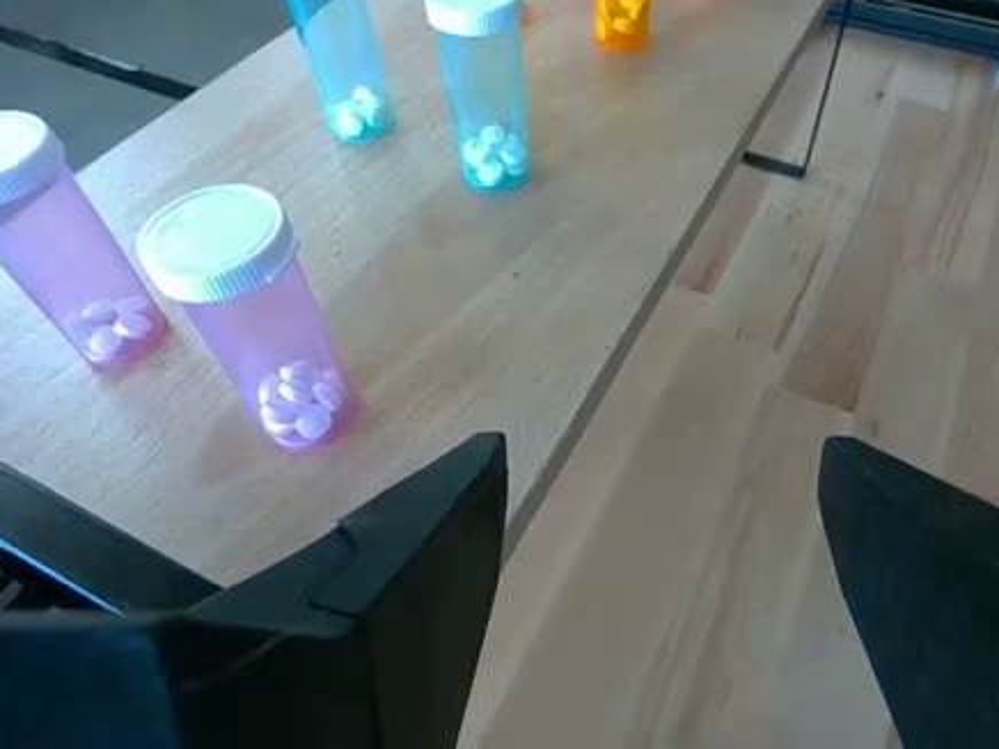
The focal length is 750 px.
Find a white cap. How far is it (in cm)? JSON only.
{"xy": [216, 243], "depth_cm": 13.6}
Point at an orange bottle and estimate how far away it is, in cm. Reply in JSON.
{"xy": [622, 14], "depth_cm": 28.8}
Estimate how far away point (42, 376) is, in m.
0.192
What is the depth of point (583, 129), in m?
0.263
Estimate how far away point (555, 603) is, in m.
0.305
